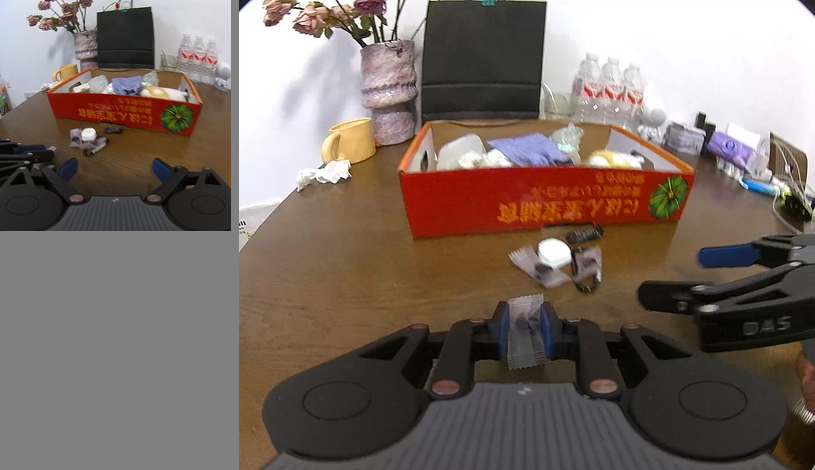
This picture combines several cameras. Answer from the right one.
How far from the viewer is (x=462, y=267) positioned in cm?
22.6

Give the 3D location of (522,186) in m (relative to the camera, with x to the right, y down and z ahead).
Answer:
(-0.002, -0.051, 0.241)

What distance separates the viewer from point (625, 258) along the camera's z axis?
251 mm

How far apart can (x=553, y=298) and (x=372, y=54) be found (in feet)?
1.891

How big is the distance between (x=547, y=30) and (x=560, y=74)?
130 mm

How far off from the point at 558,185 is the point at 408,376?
0.214 metres

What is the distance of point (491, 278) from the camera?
0.219 m

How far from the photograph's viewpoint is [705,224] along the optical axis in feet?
1.067

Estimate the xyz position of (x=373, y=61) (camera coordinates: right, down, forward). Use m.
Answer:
(-0.316, -0.374, 0.397)

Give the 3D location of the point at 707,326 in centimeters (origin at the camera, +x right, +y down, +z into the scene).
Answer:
(8.4, 3.8, 9.9)

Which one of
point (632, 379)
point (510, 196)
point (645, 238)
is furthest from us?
point (645, 238)

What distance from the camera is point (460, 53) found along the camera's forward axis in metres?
0.442

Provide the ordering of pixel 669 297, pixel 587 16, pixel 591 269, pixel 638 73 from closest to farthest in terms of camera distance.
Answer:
pixel 669 297 < pixel 591 269 < pixel 587 16 < pixel 638 73

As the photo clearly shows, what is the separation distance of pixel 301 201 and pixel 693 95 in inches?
41.41

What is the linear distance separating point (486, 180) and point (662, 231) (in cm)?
21.4

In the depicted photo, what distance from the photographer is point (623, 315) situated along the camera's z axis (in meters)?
0.193

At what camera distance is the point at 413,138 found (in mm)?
573

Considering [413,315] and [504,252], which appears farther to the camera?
[504,252]

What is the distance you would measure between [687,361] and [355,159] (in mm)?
568

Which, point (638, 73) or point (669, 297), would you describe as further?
point (638, 73)

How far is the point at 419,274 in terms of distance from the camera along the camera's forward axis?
216 mm

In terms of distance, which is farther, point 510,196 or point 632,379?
point 510,196

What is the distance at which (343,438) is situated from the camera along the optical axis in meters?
0.034
